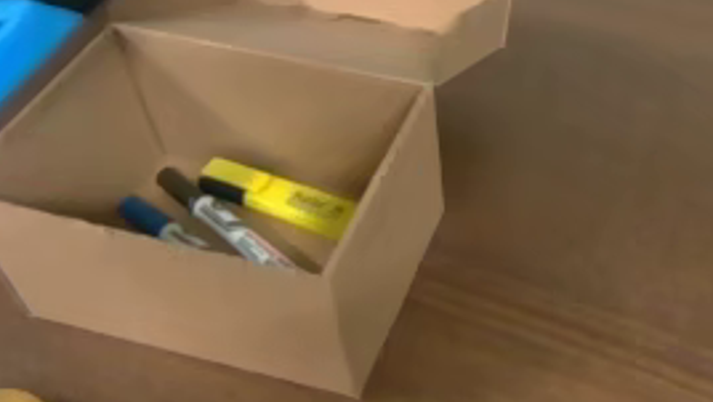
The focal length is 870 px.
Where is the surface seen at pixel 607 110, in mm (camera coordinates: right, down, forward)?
(170, -61, 566)

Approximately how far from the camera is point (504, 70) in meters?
0.607

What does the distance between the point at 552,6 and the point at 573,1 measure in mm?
18

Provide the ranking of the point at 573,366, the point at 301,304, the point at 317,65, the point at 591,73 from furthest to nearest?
the point at 591,73, the point at 317,65, the point at 573,366, the point at 301,304

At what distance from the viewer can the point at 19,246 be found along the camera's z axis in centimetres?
45.8

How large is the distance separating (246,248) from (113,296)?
0.256ft

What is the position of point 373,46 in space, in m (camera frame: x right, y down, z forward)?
(0.012, -0.092, 0.523)

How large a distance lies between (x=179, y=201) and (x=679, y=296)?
302 mm

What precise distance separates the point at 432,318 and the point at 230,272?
126 mm

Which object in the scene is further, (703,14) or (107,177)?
(703,14)

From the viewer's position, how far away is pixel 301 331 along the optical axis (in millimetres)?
417

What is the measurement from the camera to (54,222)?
1.397ft

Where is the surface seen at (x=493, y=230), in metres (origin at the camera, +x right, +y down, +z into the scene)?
(0.082, 0.017, 0.510)

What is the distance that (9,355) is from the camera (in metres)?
0.502

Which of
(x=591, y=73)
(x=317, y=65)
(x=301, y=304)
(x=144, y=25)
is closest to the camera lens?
(x=301, y=304)

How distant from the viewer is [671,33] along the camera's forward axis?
0.612 metres

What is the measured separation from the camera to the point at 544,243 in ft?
1.635

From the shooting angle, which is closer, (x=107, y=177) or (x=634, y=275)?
(x=634, y=275)

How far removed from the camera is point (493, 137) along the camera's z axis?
56.2 cm

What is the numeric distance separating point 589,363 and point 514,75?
236mm

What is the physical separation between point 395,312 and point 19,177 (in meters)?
0.202

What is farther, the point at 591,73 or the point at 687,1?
the point at 687,1

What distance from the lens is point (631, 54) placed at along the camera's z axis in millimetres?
601
